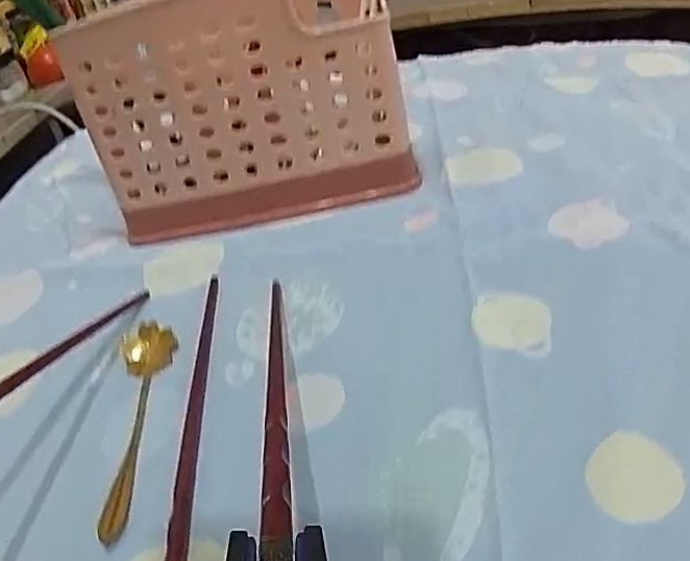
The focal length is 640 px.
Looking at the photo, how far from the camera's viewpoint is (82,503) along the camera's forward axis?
0.228m

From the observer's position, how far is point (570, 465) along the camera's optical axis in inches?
7.76

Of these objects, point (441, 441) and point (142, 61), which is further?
point (142, 61)

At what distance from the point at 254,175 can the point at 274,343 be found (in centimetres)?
13.0

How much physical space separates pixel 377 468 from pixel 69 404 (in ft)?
0.511

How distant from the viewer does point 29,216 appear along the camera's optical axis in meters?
0.477

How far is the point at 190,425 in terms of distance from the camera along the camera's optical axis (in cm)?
25.0

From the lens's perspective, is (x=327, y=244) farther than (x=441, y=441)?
Yes

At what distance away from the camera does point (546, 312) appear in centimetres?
26.0

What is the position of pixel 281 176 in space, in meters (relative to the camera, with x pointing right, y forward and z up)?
(-0.035, 0.368, 0.060)

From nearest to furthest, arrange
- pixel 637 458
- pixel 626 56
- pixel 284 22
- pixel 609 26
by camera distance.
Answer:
pixel 637 458 → pixel 284 22 → pixel 626 56 → pixel 609 26

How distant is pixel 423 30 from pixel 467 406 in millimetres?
585

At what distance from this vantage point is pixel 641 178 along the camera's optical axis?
33.5 centimetres

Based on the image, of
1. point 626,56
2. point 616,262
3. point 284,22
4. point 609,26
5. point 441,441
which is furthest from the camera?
point 609,26

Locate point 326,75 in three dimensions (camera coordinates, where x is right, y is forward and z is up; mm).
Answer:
(-8, 339, 112)

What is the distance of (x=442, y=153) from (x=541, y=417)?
22.8 centimetres

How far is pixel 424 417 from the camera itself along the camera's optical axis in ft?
0.749

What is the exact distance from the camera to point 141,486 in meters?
0.229

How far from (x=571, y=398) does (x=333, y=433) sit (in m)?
0.088

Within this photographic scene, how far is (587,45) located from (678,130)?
0.216 metres

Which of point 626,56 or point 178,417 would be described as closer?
point 178,417

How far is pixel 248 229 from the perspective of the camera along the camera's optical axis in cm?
37.4

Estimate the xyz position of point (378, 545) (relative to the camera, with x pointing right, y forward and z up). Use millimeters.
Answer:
(12, 189, -82)
